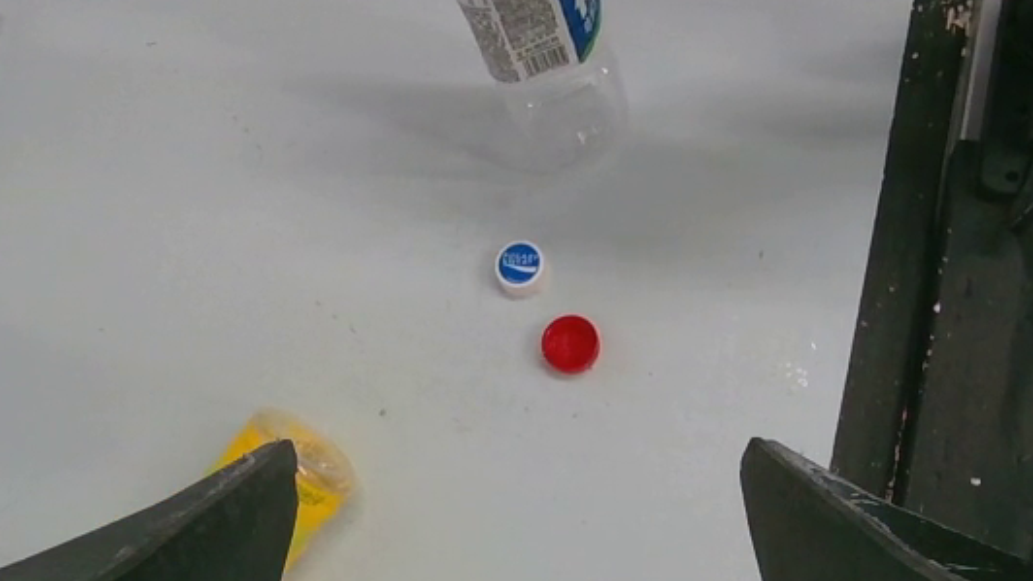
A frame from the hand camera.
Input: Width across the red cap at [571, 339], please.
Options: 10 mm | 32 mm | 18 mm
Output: 32 mm
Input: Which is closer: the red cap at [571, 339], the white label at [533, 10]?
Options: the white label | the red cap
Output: the white label
